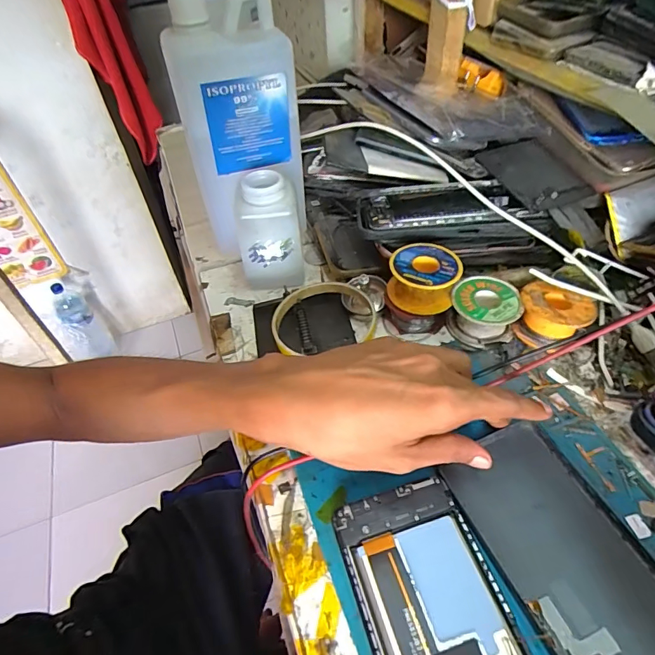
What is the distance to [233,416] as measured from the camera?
0.809ft

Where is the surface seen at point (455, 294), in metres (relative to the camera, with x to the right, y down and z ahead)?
(0.102, -0.027, 0.350)

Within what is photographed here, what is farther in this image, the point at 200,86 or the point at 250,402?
the point at 200,86

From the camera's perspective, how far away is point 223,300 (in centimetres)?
40.0

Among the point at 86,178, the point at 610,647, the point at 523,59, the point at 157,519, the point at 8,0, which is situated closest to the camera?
the point at 610,647

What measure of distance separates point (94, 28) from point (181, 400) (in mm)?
1336

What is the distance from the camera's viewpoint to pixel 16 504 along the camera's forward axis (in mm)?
1154

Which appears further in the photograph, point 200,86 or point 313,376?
point 200,86

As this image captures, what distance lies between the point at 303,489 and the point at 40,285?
4.815ft

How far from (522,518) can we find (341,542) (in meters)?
0.108

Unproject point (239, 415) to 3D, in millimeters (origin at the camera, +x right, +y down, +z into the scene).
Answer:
(-49, 49, 243)

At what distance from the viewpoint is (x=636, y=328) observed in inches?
12.95

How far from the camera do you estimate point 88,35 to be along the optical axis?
3.744ft

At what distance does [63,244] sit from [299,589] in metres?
1.460

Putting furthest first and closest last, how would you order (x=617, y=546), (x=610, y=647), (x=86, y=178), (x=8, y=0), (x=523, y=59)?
(x=86, y=178), (x=8, y=0), (x=523, y=59), (x=617, y=546), (x=610, y=647)

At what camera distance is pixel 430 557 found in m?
0.240

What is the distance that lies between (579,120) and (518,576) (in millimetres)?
344

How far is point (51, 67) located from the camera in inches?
40.69

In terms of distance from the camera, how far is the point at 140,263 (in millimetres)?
1470

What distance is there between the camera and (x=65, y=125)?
1.145 meters

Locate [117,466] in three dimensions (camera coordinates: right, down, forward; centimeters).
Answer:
(-58.8, 38.8, 122.5)

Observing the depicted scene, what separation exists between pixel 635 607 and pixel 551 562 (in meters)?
0.041

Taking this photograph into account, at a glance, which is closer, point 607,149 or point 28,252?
point 607,149
